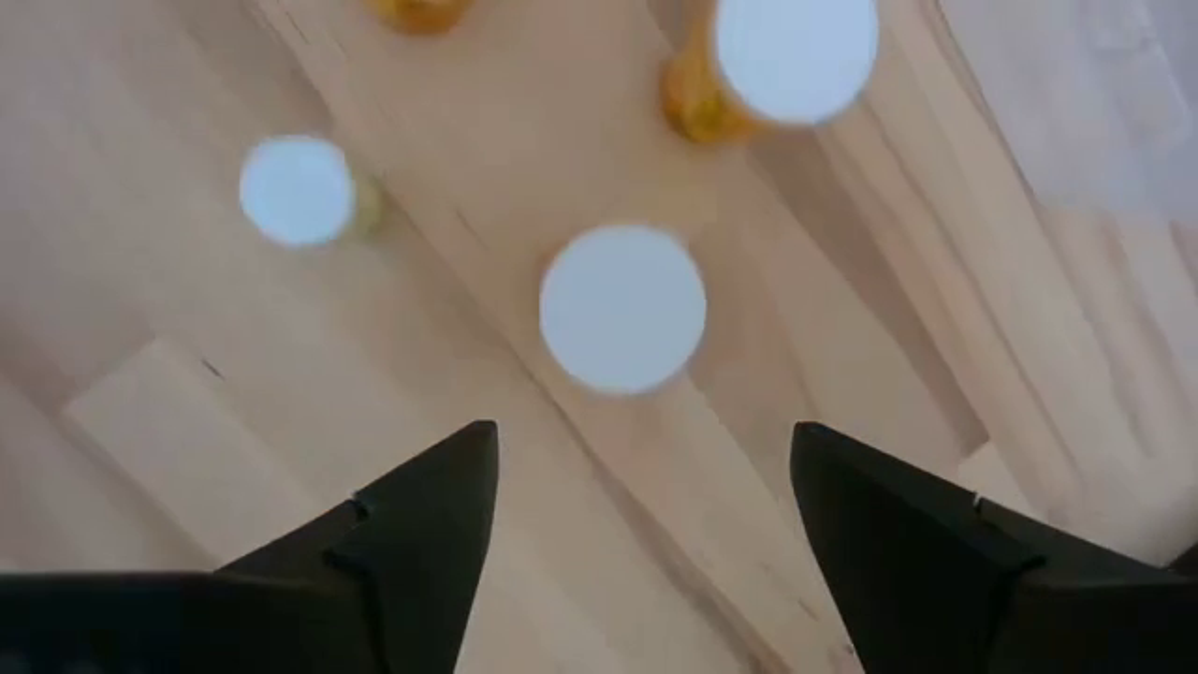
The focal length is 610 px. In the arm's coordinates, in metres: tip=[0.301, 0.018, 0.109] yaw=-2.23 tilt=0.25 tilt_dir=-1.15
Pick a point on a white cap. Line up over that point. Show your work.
White cap: at (622, 287)
Going straight down, the gripper lands at: (611, 384)
Error right in the picture ≈ 0.003 m
Error up in the picture ≈ 0.025 m
Picture right, in the arm's axes = (cos(yaw), sin(yaw)) = (cos(-2.23), sin(-2.23)) = (-0.612, -0.790)
Picture up, in the arm's axes = (-sin(yaw), cos(yaw)) = (0.790, -0.612)
Move = error right · picture right + error up · picture up = 0.003 · (-0.612, -0.790) + 0.025 · (0.790, -0.612) = (0.018, -0.018) m
New position = tip + move = (0.301, 0.018) + (0.018, -0.018) = (0.319, 0.000) m
Length of the move = √(0.018² + (-0.018)²) = 0.025 m
Lined up to begin with (within 0.02 m)? 0.025 ≥ 0.02, so no
